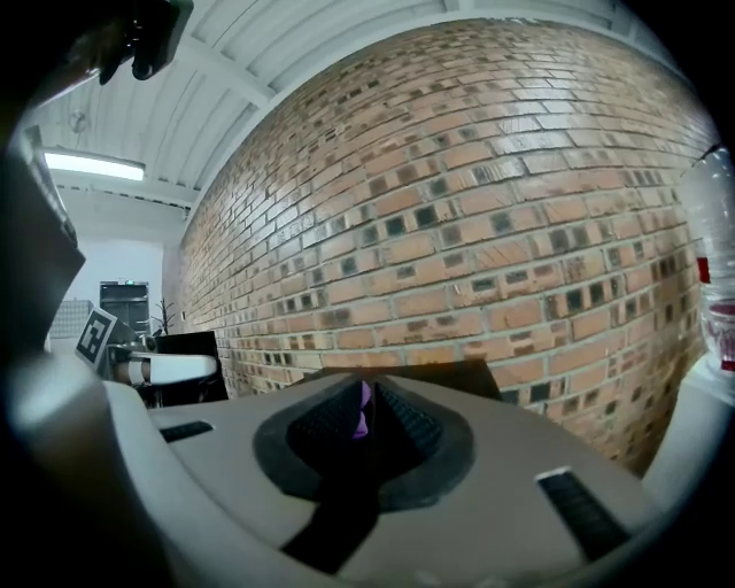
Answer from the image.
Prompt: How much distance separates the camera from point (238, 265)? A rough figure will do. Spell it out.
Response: seventy-one centimetres

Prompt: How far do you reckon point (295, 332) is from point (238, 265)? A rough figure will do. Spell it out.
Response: fifty centimetres

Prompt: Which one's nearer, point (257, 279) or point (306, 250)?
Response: point (306, 250)

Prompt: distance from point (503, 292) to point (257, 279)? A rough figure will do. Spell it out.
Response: seventy-nine centimetres

